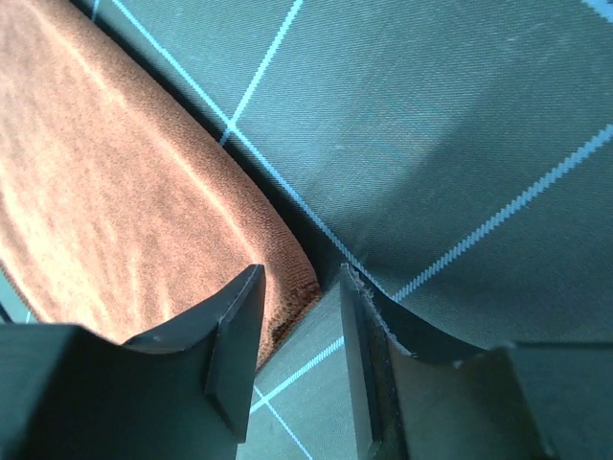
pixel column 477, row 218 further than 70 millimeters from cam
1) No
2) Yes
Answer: 2
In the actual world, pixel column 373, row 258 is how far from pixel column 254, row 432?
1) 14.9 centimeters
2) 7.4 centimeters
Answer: 1
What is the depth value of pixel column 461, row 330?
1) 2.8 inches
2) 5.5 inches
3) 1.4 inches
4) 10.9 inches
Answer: 2
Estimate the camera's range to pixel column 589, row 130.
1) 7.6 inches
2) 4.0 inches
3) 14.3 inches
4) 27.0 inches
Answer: 2
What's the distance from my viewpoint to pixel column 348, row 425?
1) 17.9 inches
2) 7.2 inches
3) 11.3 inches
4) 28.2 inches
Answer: 2
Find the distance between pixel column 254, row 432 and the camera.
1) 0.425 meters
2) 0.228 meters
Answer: 2
